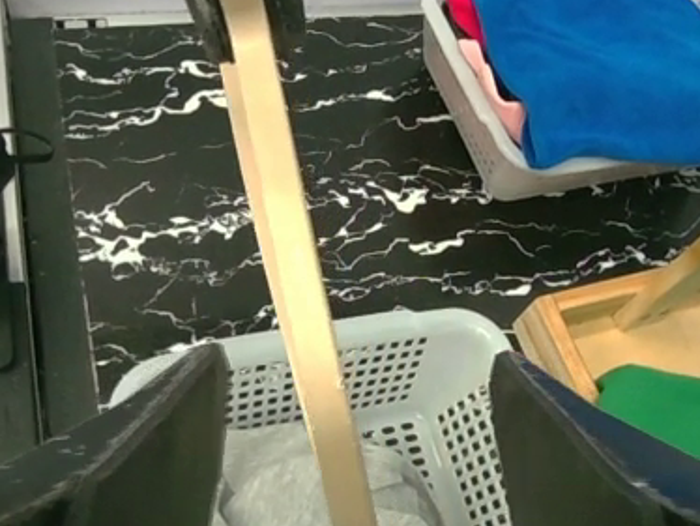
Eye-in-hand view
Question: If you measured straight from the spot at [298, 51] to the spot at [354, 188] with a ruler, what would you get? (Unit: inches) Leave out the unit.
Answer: 6.8

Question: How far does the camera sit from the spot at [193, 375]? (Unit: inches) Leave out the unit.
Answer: 4.9

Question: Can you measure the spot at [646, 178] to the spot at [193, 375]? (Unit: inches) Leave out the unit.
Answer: 28.5

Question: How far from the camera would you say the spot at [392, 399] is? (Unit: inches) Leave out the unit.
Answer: 21.7

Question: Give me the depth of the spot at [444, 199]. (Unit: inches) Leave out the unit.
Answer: 27.1

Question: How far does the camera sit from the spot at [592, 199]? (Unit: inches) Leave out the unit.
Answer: 28.6

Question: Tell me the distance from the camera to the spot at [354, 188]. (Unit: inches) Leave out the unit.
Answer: 26.5

